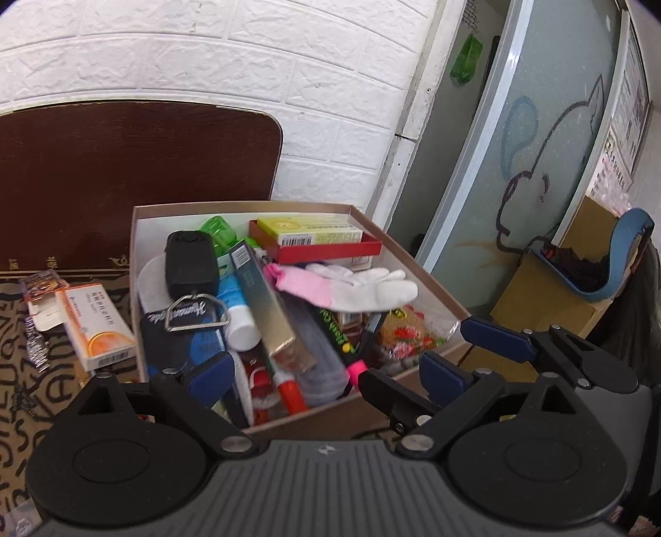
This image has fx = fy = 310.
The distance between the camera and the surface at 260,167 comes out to 364 mm.
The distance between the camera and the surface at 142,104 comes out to 255 mm.
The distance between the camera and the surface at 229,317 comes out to 226 mm.
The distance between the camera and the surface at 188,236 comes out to 278 mm.
